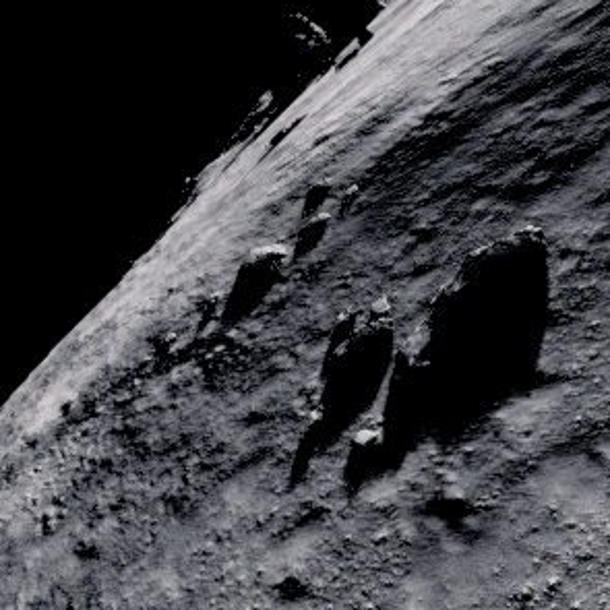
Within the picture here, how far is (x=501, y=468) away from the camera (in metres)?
7.59

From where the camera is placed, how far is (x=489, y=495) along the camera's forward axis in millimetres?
7467

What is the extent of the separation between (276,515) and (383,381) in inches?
102

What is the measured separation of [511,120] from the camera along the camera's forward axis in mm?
13138

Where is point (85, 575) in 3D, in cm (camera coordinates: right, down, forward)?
(-402, 500, 1275)

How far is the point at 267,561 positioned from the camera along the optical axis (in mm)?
9470

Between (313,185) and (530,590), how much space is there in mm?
14739

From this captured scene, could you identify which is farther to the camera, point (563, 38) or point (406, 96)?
point (406, 96)

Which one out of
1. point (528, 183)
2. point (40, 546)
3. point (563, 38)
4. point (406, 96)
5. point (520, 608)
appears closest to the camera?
point (520, 608)

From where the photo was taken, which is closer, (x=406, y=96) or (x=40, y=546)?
(x=40, y=546)

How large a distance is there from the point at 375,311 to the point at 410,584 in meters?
5.24

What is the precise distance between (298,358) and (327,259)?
311 cm

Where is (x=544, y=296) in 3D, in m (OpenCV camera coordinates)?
(3.35, -0.13, 8.98)

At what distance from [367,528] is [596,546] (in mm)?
3125

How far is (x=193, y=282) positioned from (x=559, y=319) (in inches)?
587

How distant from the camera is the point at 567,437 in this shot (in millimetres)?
7205

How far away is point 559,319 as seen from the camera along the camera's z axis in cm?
850

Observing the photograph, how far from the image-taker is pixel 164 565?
36.7ft

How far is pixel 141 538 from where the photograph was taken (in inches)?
484

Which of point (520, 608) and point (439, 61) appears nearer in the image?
point (520, 608)

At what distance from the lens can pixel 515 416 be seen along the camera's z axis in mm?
7953

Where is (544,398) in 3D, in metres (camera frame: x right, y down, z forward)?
(2.91, 1.10, 7.82)

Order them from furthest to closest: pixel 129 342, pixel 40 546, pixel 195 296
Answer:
pixel 129 342 → pixel 195 296 → pixel 40 546
